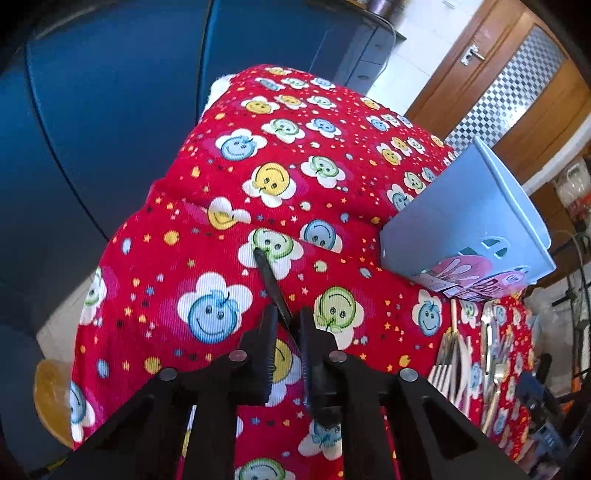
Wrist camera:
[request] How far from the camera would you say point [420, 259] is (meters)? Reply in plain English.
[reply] Relative to the camera, point [420, 259] sits at a depth of 0.146 m.
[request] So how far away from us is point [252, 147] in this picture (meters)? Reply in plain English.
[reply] The range from the camera to point [252, 147] is 0.171 m.
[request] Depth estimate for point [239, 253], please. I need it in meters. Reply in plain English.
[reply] From the lens, point [239, 253] is about 0.133 m away.
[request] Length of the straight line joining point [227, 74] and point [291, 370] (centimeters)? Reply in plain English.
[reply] The segment joining point [227, 74] and point [291, 370] has a length of 65.3 cm.
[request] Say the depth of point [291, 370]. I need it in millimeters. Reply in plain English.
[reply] From where the picture was taken, point [291, 370] is about 113 mm away.
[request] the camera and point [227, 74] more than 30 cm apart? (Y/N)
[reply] Y.
